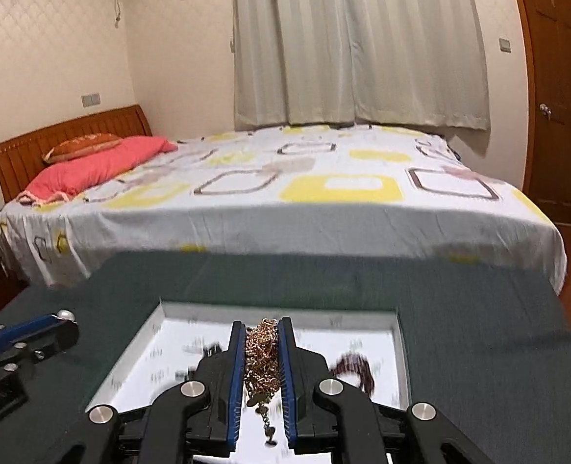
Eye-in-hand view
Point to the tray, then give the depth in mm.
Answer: <397, 349>, 308 millimetres
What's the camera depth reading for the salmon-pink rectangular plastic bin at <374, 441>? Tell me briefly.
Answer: I can't tell, because I don't see any salmon-pink rectangular plastic bin.
